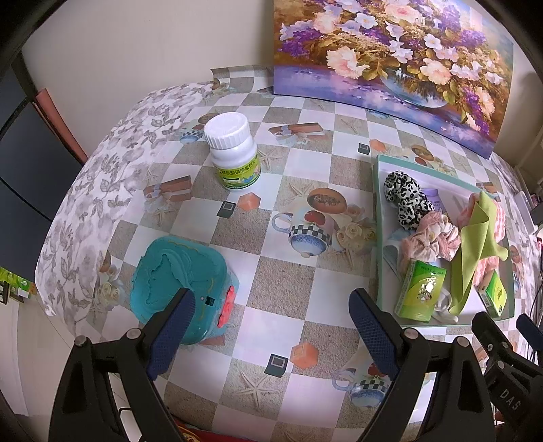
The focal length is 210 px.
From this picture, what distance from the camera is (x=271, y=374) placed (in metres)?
0.19

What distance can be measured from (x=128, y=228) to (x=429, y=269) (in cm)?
41.6

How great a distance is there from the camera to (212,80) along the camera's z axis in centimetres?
47.0

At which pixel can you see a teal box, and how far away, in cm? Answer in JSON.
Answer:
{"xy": [180, 279], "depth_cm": 14.7}

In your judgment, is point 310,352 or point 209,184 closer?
point 310,352

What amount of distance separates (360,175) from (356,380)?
0.28m

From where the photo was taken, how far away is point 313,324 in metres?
0.21

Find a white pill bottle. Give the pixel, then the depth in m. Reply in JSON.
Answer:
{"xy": [234, 150], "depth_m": 0.214}

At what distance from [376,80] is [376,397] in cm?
53.1

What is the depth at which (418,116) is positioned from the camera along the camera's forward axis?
31.9 cm

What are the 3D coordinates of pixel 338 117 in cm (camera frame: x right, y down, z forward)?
(13.1, -22.4, 34.5)

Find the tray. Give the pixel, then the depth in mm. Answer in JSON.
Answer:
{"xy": [380, 238], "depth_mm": 221}

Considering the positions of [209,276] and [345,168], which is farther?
[345,168]

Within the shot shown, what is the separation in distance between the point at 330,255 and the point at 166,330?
0.661ft

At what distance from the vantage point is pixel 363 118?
1.129 ft

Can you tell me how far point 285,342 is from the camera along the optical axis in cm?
20.1

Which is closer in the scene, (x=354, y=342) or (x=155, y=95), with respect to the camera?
(x=354, y=342)

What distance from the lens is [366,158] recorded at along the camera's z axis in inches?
11.71

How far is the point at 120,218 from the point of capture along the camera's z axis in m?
0.29

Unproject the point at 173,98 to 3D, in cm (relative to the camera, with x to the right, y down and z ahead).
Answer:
(-27.5, -38.4, 45.4)
